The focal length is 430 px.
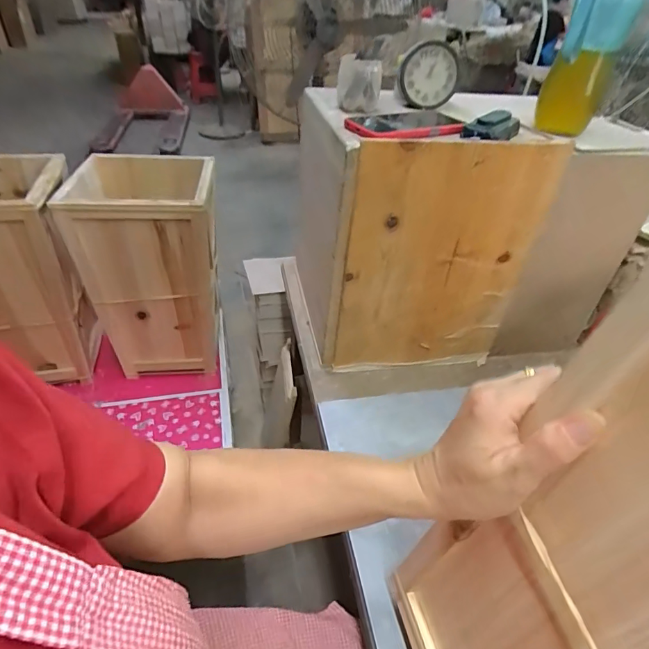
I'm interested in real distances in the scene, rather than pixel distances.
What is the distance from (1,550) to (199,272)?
69.9 centimetres

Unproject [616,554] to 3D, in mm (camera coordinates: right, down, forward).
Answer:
(155, 121, 225)

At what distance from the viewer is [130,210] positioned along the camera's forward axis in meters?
0.731

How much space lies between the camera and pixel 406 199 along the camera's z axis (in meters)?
0.543

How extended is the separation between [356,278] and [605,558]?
44.0 centimetres

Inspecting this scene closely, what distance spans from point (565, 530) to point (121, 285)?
811mm

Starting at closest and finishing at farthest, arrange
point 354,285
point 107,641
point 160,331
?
point 107,641 < point 354,285 < point 160,331

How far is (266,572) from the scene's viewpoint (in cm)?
105.2

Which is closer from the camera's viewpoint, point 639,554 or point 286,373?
point 639,554

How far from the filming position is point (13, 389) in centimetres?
20.8

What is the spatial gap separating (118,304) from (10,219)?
226mm

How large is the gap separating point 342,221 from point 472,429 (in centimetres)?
36.2

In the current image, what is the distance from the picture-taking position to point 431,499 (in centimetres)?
29.1

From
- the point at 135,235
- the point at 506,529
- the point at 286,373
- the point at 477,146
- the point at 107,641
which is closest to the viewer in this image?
the point at 107,641

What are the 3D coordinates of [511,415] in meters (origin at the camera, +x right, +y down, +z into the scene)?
(0.116, 0.056, 0.263)

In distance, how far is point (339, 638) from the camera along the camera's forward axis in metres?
0.488

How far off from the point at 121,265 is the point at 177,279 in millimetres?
103

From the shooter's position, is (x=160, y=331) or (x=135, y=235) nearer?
(x=135, y=235)

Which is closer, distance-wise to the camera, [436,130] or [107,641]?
[107,641]

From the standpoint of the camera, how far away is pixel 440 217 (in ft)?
1.867

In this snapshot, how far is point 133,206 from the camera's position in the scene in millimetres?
726

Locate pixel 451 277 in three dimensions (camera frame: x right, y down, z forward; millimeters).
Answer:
(187, -69, 630)

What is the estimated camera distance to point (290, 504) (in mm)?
324
